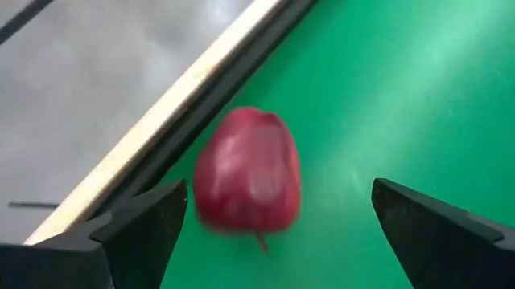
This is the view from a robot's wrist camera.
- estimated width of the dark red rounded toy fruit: 59 mm.
